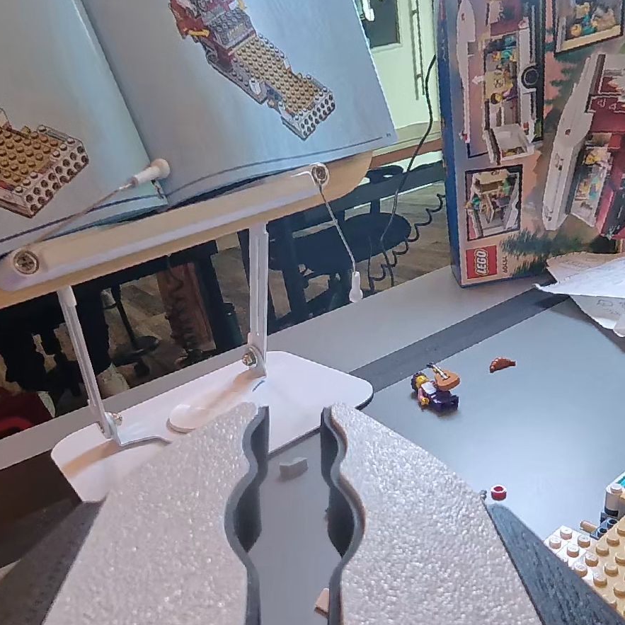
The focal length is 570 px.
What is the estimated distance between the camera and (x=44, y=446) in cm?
45.5

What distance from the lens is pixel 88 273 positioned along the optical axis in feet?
1.086

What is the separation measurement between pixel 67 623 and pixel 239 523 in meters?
0.033

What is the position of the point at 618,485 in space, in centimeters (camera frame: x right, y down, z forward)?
(14.2, 8.3, 25.8)

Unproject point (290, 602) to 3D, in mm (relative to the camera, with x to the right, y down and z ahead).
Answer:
(-11, 139, 246)

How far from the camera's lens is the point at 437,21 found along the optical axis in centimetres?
61.6

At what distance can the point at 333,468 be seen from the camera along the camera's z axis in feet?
0.329

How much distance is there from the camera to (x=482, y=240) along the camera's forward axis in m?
0.621

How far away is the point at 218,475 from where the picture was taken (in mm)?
97

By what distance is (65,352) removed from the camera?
7.715 feet

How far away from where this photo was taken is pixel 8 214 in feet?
0.974

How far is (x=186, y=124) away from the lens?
349mm

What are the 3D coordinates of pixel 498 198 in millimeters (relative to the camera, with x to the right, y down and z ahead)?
(180, -100, 609)
